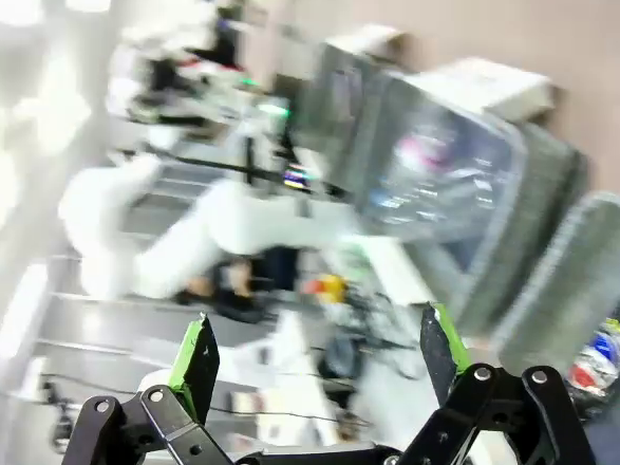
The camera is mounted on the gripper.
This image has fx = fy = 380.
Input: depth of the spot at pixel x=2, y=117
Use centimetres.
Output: 186.7
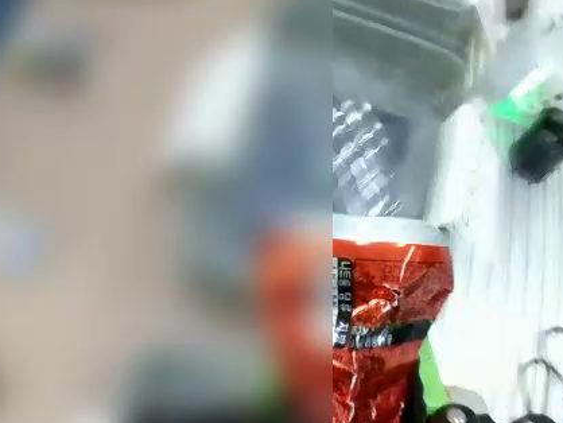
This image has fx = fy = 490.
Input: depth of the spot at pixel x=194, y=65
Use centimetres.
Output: 55.0
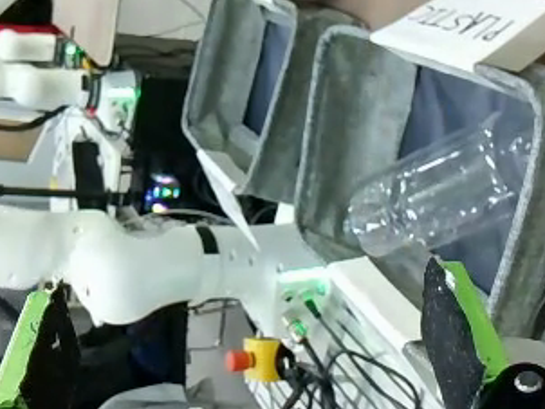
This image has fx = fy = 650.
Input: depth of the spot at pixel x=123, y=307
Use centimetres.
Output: 85.3
